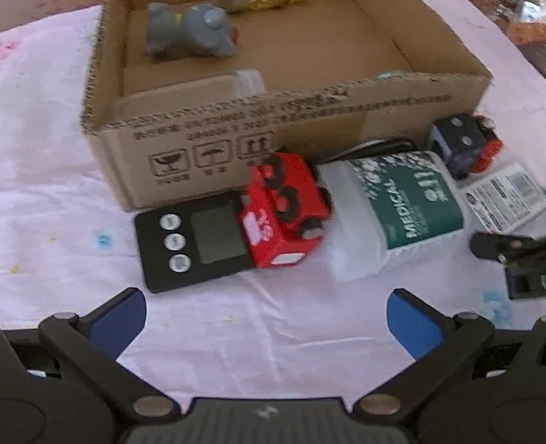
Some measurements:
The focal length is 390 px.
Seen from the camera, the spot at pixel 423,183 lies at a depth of 0.207 m.
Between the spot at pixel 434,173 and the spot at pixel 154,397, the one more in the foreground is the spot at pixel 154,397.
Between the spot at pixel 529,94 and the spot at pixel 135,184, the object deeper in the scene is the spot at pixel 529,94.
